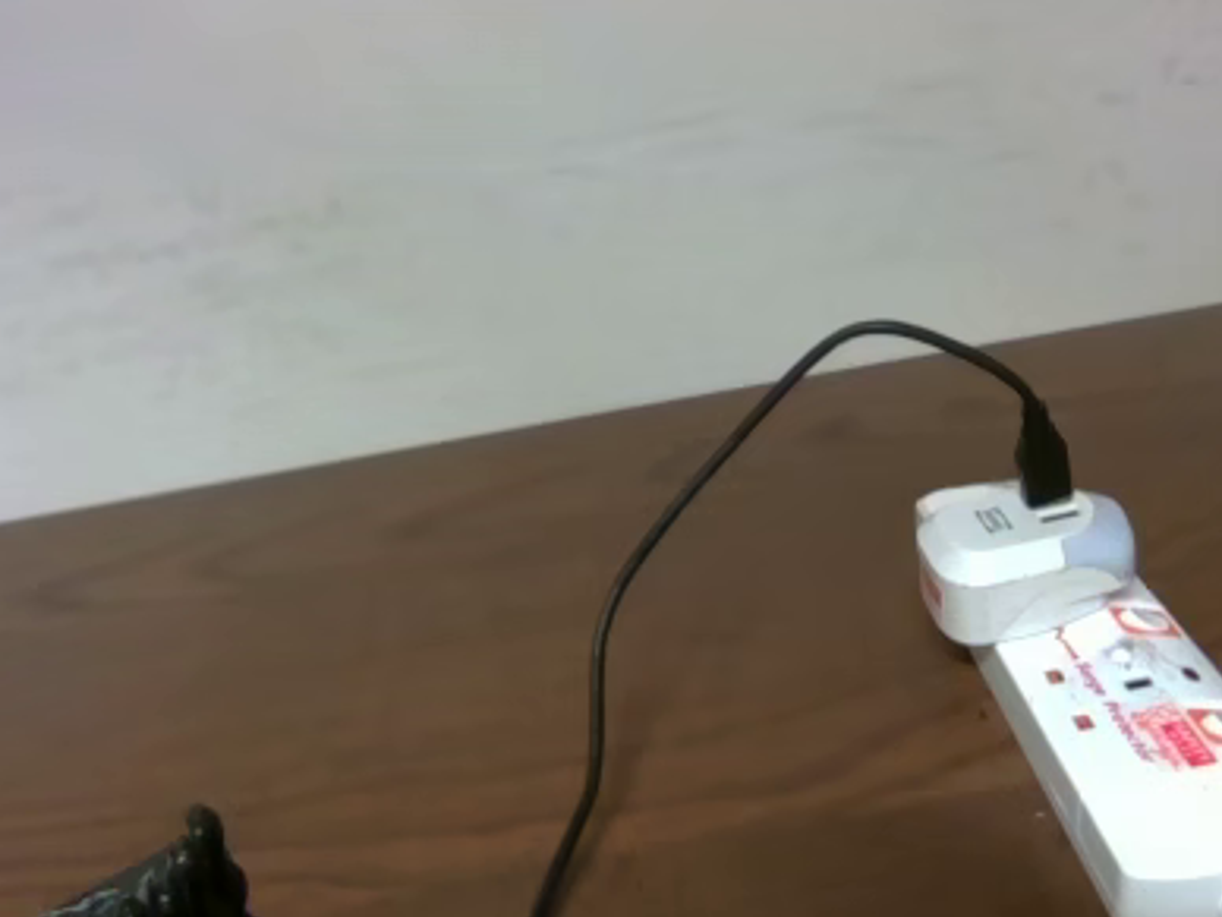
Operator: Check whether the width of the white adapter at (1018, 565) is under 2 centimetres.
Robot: No.
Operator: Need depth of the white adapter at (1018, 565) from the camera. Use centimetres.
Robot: 32.9
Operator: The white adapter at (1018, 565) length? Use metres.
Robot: 0.071
